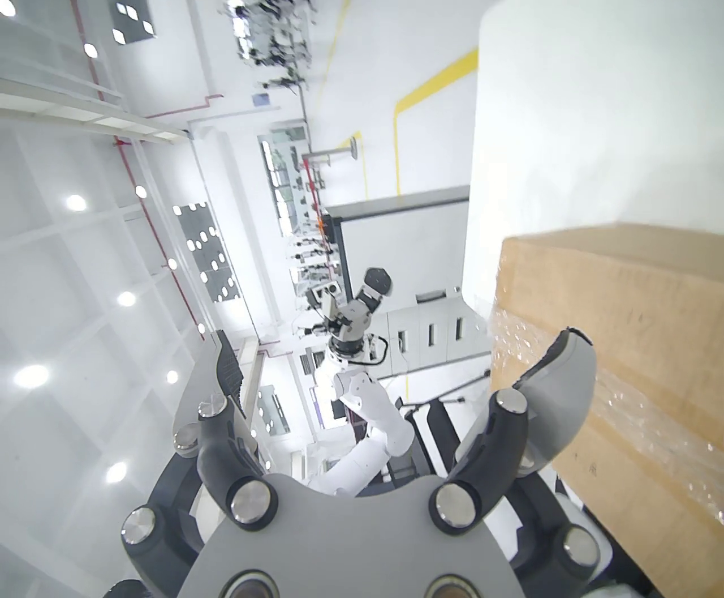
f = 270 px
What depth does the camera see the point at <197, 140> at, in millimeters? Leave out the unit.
4496

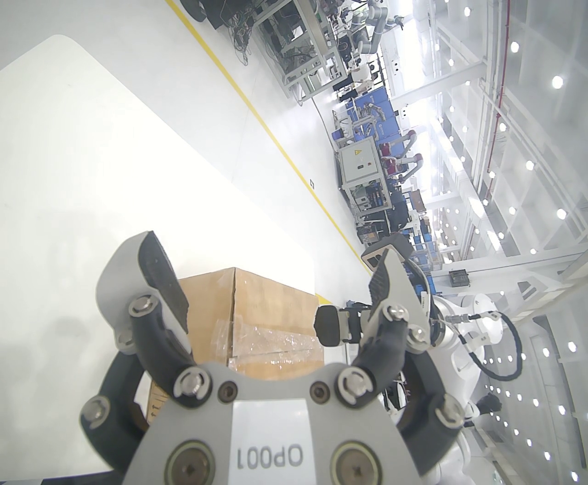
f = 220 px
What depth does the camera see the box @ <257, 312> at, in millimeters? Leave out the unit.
342

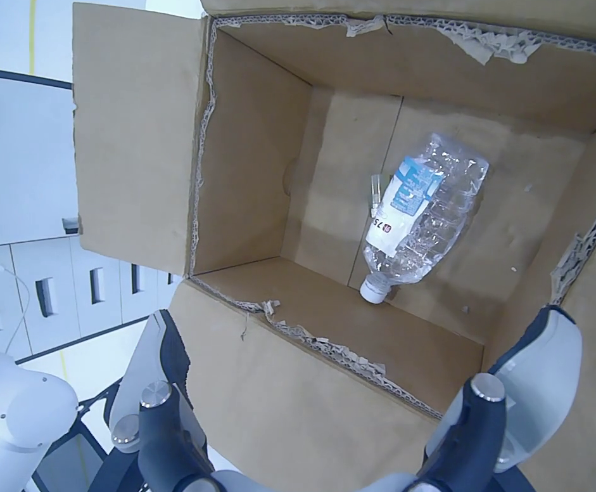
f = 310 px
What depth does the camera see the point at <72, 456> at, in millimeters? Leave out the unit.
1350

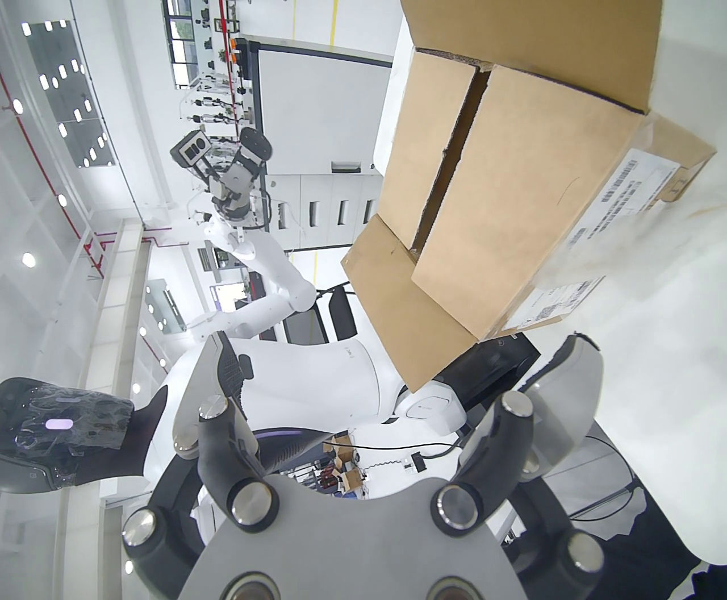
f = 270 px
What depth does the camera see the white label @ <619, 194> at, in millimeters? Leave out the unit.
194

